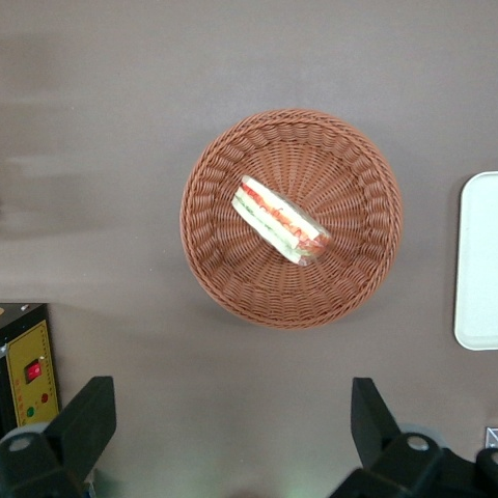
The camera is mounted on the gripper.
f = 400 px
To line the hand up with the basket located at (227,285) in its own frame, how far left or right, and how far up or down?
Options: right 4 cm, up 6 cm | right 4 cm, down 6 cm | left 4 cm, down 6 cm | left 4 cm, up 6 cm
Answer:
left 4 cm, down 6 cm
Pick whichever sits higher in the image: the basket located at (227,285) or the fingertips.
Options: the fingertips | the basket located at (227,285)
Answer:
the basket located at (227,285)
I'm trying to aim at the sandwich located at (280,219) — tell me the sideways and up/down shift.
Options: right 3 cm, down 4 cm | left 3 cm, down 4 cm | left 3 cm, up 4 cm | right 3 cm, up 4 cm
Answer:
right 3 cm, up 4 cm
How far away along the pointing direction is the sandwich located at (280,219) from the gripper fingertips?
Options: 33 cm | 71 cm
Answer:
33 cm
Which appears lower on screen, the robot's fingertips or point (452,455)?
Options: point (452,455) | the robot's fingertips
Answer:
point (452,455)
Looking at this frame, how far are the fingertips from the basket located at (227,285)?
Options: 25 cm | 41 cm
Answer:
41 cm
